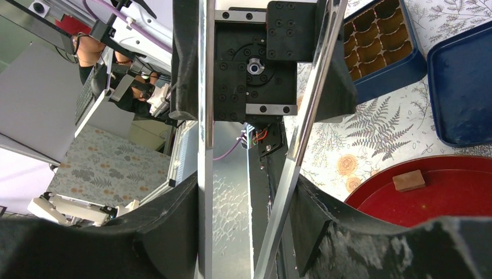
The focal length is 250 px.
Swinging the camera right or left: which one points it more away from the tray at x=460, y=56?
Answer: left
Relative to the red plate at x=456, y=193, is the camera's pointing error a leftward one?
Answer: yes
